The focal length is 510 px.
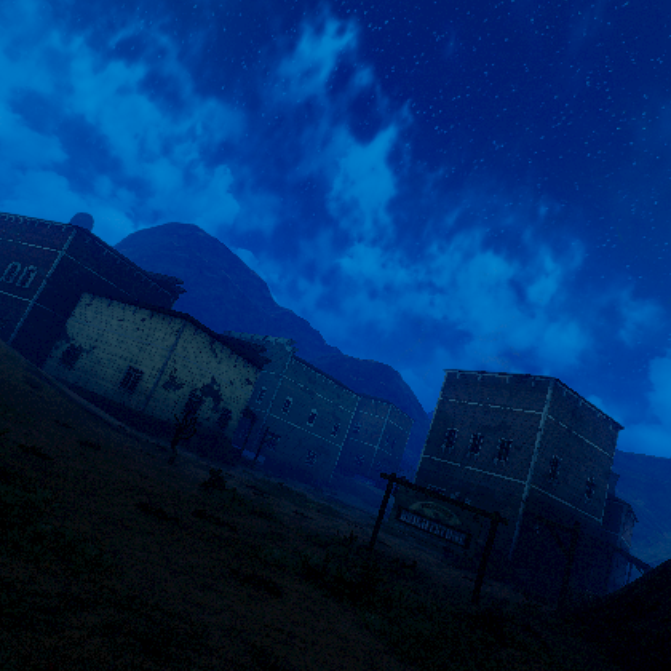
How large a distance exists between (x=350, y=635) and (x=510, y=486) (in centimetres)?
2550

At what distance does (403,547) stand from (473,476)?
11327 mm

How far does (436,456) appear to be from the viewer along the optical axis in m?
34.2

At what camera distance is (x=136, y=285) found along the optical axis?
4207 cm

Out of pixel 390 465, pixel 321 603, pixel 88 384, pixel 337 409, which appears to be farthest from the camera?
pixel 390 465

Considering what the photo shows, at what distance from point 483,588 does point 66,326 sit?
31.3 m

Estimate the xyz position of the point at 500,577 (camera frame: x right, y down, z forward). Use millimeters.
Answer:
(7450, 10888, 24182)

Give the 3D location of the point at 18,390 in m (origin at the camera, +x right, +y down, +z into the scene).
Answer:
(-10.68, 1.85, 17.08)

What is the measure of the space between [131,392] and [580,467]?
2743cm

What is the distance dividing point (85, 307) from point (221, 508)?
28605 millimetres

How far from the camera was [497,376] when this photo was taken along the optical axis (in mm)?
33205

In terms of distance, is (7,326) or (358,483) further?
(358,483)

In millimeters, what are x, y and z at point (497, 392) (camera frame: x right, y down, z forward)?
(10149, 3515, 32705)

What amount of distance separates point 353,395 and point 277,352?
36.6 feet

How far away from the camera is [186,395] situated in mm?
33480

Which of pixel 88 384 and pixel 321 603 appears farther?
pixel 88 384

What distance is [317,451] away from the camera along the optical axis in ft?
186

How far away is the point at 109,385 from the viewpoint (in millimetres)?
32076

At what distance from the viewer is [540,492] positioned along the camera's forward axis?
29318mm

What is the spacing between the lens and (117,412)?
31.2 meters

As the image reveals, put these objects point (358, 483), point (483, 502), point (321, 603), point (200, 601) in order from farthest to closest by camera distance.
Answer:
point (358, 483)
point (483, 502)
point (321, 603)
point (200, 601)

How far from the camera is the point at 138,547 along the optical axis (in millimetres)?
6311
